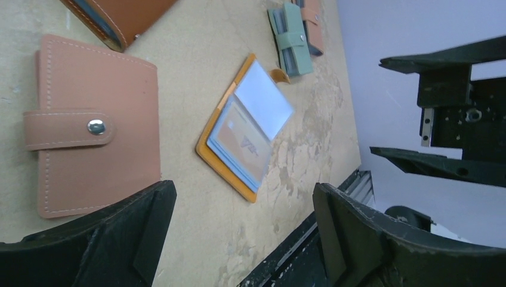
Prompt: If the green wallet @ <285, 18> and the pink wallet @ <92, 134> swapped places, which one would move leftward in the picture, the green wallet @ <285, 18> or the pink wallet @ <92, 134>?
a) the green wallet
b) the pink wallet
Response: a) the green wallet

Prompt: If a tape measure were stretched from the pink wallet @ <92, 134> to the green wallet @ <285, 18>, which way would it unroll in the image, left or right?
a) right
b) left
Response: a) right

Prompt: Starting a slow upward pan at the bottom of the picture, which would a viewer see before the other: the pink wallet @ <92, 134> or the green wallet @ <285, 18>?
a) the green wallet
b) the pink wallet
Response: b) the pink wallet

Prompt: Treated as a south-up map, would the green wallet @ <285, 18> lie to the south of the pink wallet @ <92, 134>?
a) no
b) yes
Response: b) yes

